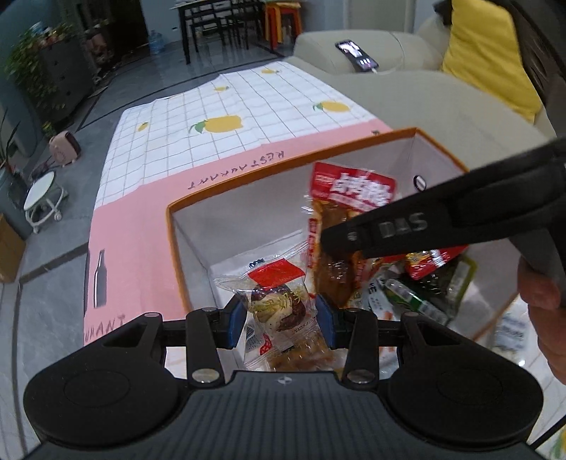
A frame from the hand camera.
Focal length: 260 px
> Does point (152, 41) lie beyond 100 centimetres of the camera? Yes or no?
Yes
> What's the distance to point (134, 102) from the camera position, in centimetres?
184.6 centimetres
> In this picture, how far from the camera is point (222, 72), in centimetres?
201.9 centimetres
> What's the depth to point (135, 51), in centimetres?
358.0 centimetres
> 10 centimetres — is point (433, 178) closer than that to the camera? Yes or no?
No
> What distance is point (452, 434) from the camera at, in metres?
0.034 metres
